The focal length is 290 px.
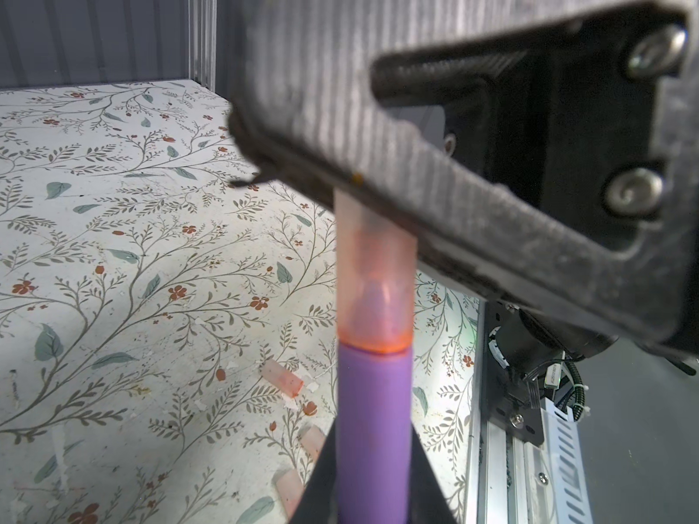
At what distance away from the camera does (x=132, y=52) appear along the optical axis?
57.8cm

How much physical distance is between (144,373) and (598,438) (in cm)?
47.9

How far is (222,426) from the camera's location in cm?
23.1

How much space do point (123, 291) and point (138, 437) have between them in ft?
0.414

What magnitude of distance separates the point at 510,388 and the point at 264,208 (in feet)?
1.258

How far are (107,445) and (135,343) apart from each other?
0.237 feet

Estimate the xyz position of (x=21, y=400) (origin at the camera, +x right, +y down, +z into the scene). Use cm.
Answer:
(-21.4, 8.5, 20.9)

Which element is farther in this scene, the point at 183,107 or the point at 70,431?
the point at 183,107

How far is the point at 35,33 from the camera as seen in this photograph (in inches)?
18.17

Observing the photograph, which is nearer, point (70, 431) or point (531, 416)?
point (70, 431)

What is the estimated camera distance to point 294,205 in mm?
459

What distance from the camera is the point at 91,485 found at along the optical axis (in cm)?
19.0

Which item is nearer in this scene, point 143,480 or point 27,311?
point 143,480

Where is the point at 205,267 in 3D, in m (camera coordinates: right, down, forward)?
(-0.152, 0.005, 0.329)

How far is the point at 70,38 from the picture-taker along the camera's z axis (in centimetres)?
49.6

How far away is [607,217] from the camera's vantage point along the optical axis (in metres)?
0.051

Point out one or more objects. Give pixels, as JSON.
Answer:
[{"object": "purple pen", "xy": [374, 431]}]

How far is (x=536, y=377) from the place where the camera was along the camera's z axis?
1.148 feet
